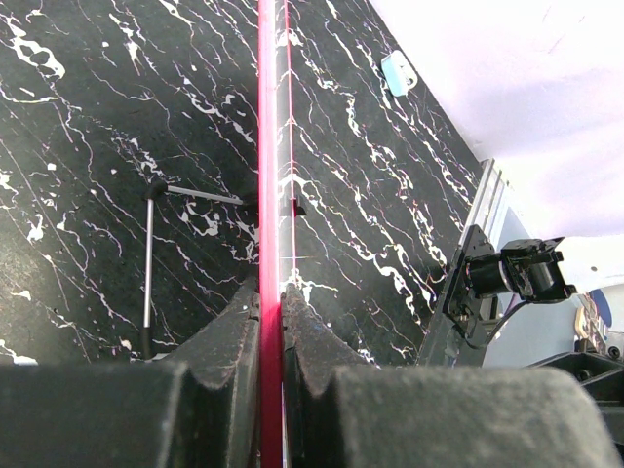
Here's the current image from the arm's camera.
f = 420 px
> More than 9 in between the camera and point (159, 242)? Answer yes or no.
yes
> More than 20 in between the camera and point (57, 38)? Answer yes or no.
no
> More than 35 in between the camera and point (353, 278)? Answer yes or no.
no
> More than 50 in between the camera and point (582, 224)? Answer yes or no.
no
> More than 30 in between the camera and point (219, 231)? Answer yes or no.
no
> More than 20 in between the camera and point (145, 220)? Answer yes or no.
no
